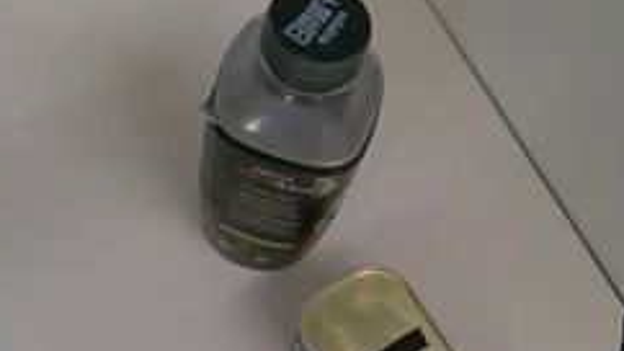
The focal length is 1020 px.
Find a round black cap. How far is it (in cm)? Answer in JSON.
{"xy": [318, 27], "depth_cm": 36.7}
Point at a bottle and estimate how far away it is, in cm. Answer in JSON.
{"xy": [295, 99], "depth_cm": 38.4}
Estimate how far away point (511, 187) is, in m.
0.554
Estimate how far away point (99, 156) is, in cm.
51.1
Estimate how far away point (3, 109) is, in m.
0.510
